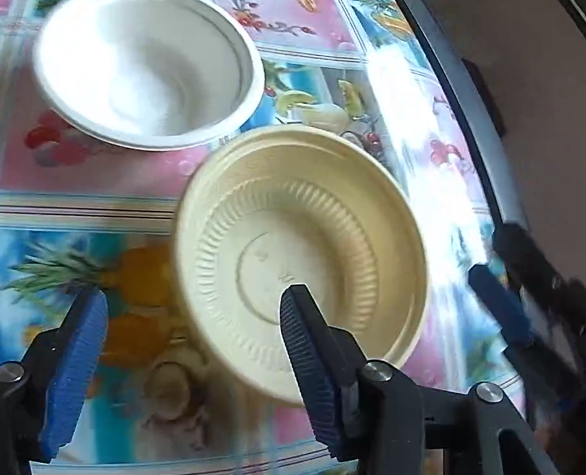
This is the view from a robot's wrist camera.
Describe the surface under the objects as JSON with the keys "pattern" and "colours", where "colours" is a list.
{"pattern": "colourful printed fruit and leaves", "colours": ["blue", "pink", "orange", "green", "white"]}
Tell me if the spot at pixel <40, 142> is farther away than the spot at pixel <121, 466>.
Yes.
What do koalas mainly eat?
Koalas mainly eat eucalyptus leaves.
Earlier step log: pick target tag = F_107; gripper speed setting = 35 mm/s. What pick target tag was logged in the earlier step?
F_107
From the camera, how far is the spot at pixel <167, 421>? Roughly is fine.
18 centimetres.
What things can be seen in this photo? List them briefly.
cream bowl, white bowl, patterned surface, black gripper fingers
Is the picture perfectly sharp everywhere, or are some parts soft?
Some parts are soft and blurry
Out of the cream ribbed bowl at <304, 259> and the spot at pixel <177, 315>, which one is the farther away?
The cream ribbed bowl at <304, 259>.
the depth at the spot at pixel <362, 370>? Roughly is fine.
9 centimetres.
